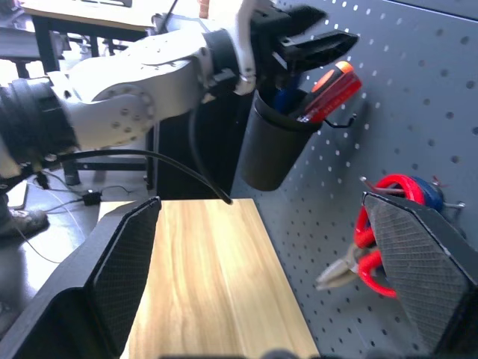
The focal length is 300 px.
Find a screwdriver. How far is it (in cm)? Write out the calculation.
Pixel: (339, 84)
Endpoints: (300, 120), (353, 70)
Size in the image = sqrt((353 - 300)^2 + (120 - 70)^2) = 73 px
Actual size: about 6.9 cm
Distance = focal length * actual size / size in the image = 300 * 6.9 / 73 = 28.4 cm
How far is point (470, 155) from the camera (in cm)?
19.9
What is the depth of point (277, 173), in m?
0.347
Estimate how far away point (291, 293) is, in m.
0.436
